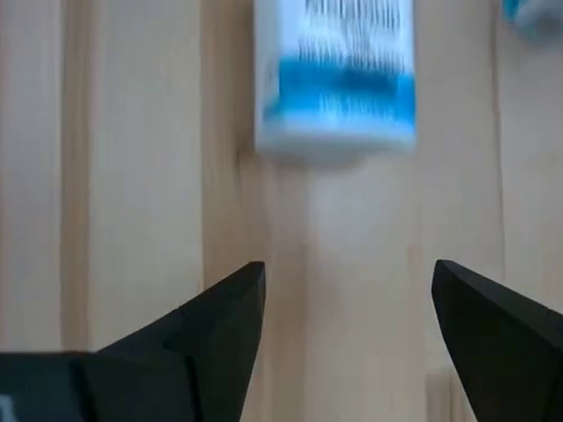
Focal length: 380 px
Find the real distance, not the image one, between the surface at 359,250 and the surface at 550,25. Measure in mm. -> 131 mm
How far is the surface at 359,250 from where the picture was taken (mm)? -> 152 mm
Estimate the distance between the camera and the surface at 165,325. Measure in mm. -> 71 mm
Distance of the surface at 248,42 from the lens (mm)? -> 144 mm
